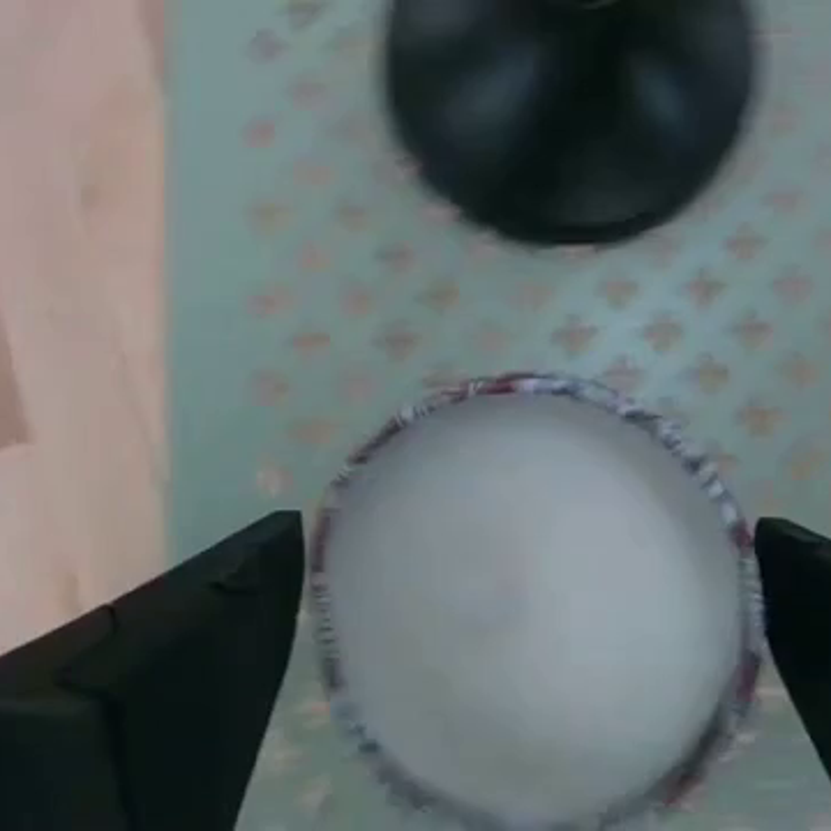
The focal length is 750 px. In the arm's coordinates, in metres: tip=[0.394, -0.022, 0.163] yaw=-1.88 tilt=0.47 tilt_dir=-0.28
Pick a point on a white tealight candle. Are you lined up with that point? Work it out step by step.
White tealight candle: pixel (527, 605)
Spot straight below the gripper: (533, 546)
Offset right in the image ~ -0.002 m
Offset up in the image ~ -0.007 m
Image right, in the arm's axes = (cos(yaw), sin(yaw)) = (cos(-1.88), sin(-1.88)) = (-0.304, -0.953)
Image up, in the arm's axes = (-sin(yaw), cos(yaw)) = (0.953, -0.304)
Move = offset right * image right + offset up * image up = -0.002 * (-0.304, -0.953) + (-0.007) * (0.953, -0.304) = (-0.006, 0.004) m
New position = tip + move = (0.394, -0.022) + (-0.006, 0.004) = (0.388, -0.018) m
Length of the move = sqrt((-0.006)**2 + 0.004**2) = 0.007 m
Lined up (within 0.02 m)? 0.007 < 0.02, so yes
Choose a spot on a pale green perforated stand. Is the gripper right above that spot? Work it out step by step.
Pale green perforated stand: pixel (829, 326)
Spot straight below the gripper: (533, 546)
Offset right in the image ~ 0.056 m
Offset up in the image ~ 0.038 m
Image right, in the arm's axes = (cos(yaw), sin(yaw)) = (cos(-1.88), sin(-1.88)) = (-0.304, -0.953)
Image up, in the arm's axes = (-sin(yaw), cos(yaw)) = (0.953, -0.304)
Move = offset right * image right + offset up * image up = 0.056 * (-0.304, -0.953) + 0.038 * (0.953, -0.304) = (0.019, -0.065) m
New position = tip + move = (0.394, -0.022) + (0.019, -0.065) = (0.413, -0.087) m
Length of the move = sqrt(0.019**2 + (-0.065)**2) = 0.068 m
Lined up (within 0.02 m)? 0.068 >= 0.02, so no
